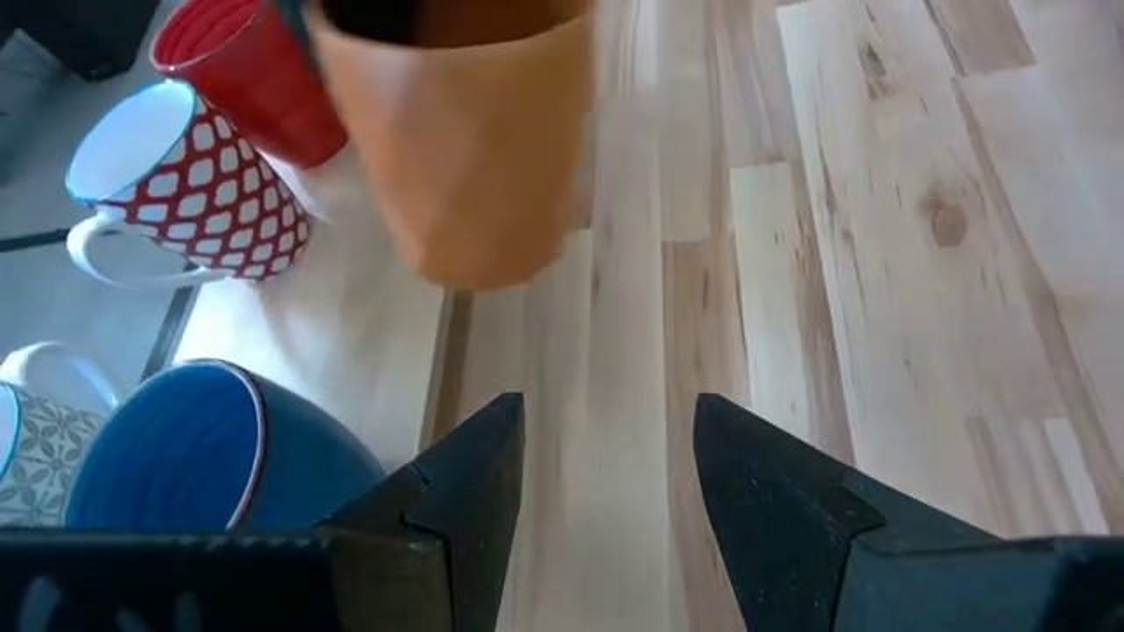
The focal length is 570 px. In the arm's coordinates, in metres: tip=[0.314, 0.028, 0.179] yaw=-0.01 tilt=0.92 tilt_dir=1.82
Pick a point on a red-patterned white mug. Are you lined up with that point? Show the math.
Red-patterned white mug: at (185, 185)
Spot straight below the gripper: (719, 557)
Gap right in the picture: about -0.236 m
Gap up in the picture: about 0.172 m
Picture right, in the arm's axes = (cos(yaw), sin(yaw)) = (cos(-0.01), sin(-0.01)) = (1.000, -0.010)
Picture up, in the arm's axes = (-sin(yaw), cos(yaw)) = (0.010, 1.000)
Move = gap right * picture right + gap up * picture up = -0.236 * (1.000, -0.010) + 0.172 * (0.010, 1.000) = (-0.234, 0.174) m
Goal = tip + move = (0.314, 0.028) + (-0.234, 0.174) = (0.080, 0.202) m
Distance to move = sqrt((-0.234)^2 + 0.174^2) = 0.292 m
Lined up (within 0.02 m)? 0.292 >= 0.02, so no
